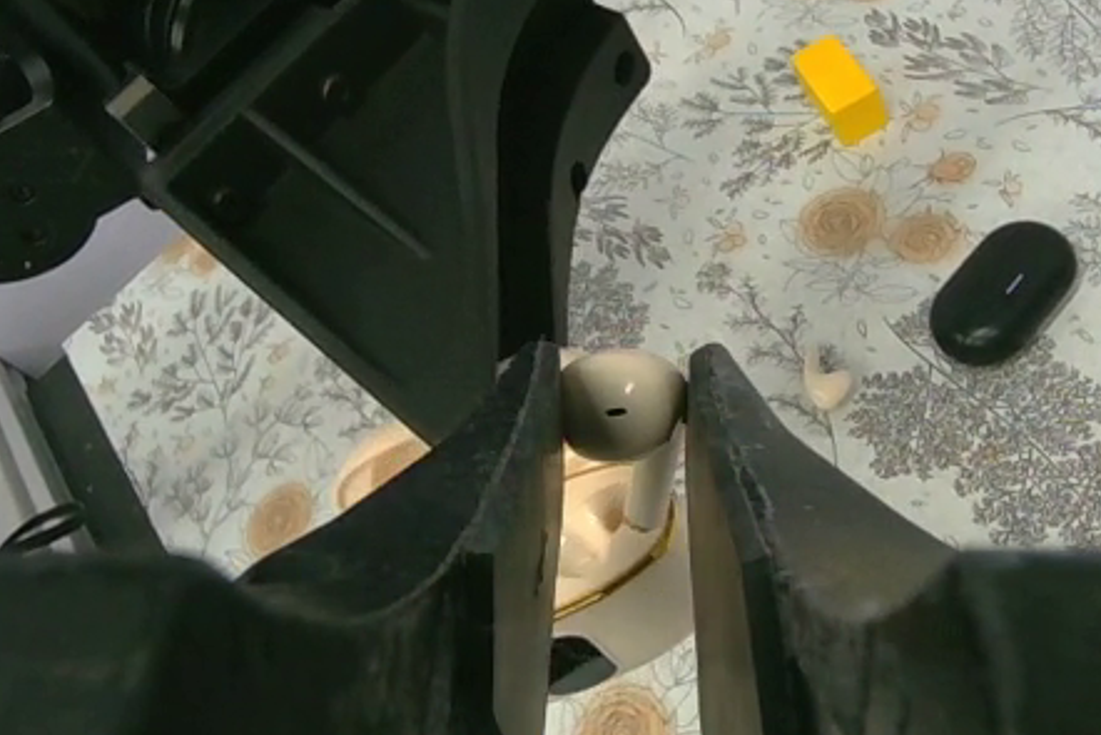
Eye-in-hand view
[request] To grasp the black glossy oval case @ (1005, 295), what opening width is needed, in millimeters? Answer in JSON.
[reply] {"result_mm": 38}
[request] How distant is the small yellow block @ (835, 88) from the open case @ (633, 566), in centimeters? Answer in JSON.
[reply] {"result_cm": 38.1}
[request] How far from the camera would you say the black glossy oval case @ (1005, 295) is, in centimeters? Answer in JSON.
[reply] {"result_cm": 41.2}
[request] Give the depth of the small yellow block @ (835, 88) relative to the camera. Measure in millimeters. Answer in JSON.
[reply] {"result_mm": 511}
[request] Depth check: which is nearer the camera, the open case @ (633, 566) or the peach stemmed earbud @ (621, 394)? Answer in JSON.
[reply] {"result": "peach stemmed earbud"}
